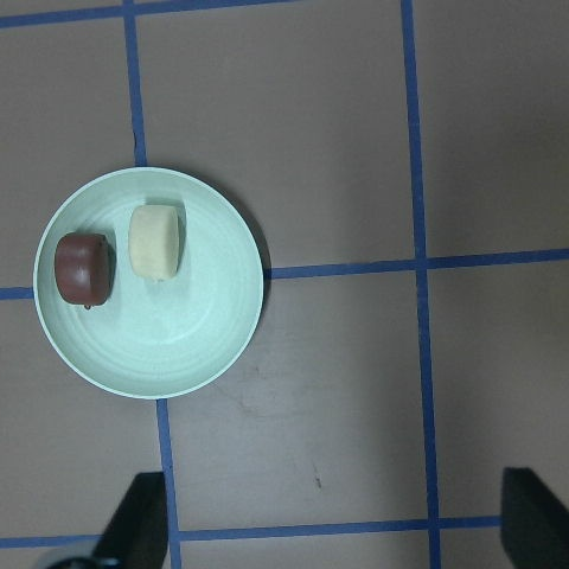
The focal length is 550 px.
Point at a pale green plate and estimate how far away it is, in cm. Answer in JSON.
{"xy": [161, 338], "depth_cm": 49.9}
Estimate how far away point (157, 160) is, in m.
0.491
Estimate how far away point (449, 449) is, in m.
0.499
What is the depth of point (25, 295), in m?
0.504
